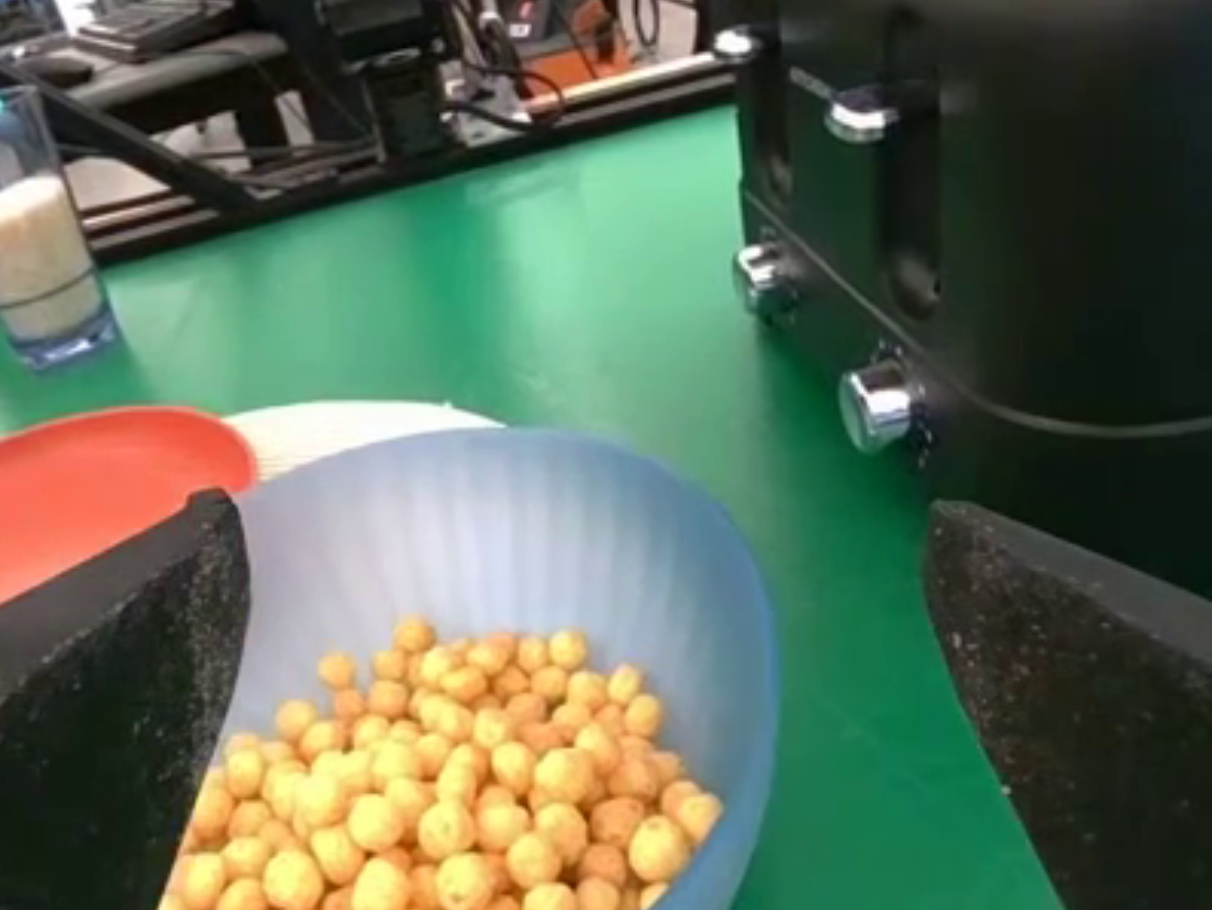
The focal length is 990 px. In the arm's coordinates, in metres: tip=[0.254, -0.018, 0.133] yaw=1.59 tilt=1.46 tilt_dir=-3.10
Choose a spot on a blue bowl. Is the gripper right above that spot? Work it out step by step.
Blue bowl: at (520, 532)
Where the gripper would land: below the picture
Error right in the picture ~ -0.022 m
Error up in the picture ~ 0.137 m
Picture right, in the arm's axes = (cos(yaw), sin(yaw)) = (cos(1.59), sin(1.59)) = (-0.019, 1.000)
Picture up, in the arm's axes = (-sin(yaw), cos(yaw)) = (-1.000, -0.019)
Move = error right * picture right + error up * picture up = -0.022 * (-0.019, 1.000) + 0.137 * (-1.000, -0.019) = (-0.137, -0.025) m
Target = tip + move = (0.254, -0.018) + (-0.137, -0.025) = (0.117, -0.043) m
Length of the move = sqrt((-0.137)**2 + (-0.025)**2) = 0.139 m
Lined up (within 0.02 m)? 0.139 >= 0.02, so no
